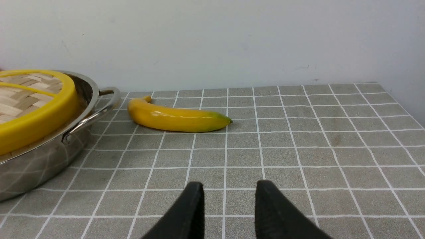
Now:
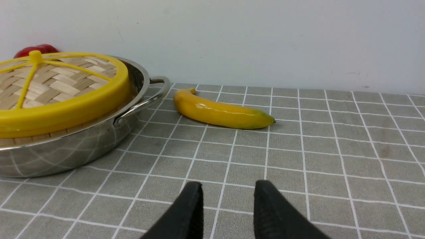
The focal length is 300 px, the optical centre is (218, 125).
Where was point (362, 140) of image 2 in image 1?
[314, 131]
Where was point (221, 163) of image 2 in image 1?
[181, 169]
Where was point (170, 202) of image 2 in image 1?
[130, 215]
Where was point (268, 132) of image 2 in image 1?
[226, 133]
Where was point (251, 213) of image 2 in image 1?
[213, 215]
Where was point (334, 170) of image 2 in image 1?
[290, 163]
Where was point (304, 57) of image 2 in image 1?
[255, 56]
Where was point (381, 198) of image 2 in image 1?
[335, 185]
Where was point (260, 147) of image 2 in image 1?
[218, 148]
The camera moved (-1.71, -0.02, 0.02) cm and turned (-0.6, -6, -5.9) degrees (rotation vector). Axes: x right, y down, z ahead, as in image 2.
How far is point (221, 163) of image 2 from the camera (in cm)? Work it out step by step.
Match in image 1: (181, 169)
Lens distortion: small
With the camera's turn undone = (181, 169) rotated by (0.6, 6, 5.9) degrees = (208, 163)
Shift in x = 208 - 221 = -13 px
Pixels from centre = 208 - 218 = -10 px
Depth = (focal length · move right - pixels from centre · move ahead) / shift = (300 · (-1.71) - (-10) · 0.02) / (-13) = (-513 - (-0.2)) / (-13) = -512.8 / (-13) = 39.4 cm
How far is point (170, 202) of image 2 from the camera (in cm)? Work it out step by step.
Match in image 1: (130, 215)
Lens distortion: small
With the camera's turn undone = (130, 215) rotated by (0.6, 6, 5.9) degrees = (155, 202)
Shift in x = 155 - 170 = -15 px
Pixels from centre = 155 - 218 = -63 px
Depth = (focal length · move right - pixels from centre · move ahead) / shift = (300 · (-1.71) - (-63) · 0.02) / (-15) = (-513 - (-1.26)) / (-15) = -511.74 / (-15) = 34.1 cm
